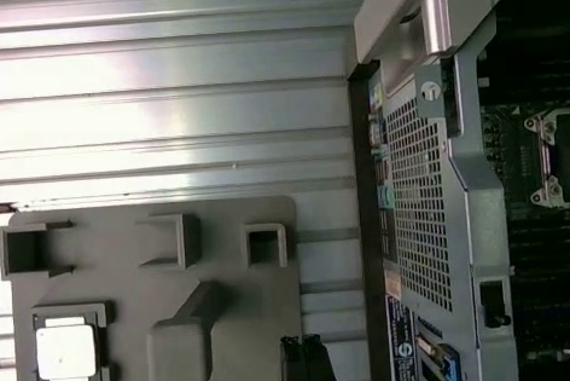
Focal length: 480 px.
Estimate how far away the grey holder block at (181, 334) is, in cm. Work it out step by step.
Actual size ≈ 2.9 cm
Endpoints: (151, 328), (211, 340)
Apparent size = √((211 - 151)² + (340 - 328)²) = 61 px
Distance from the camera = focal length × actual size / apparent size = 480 × 2.9 / 61 = 22.8 cm
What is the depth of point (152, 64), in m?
0.371
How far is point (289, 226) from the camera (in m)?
0.366
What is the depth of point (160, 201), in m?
0.371
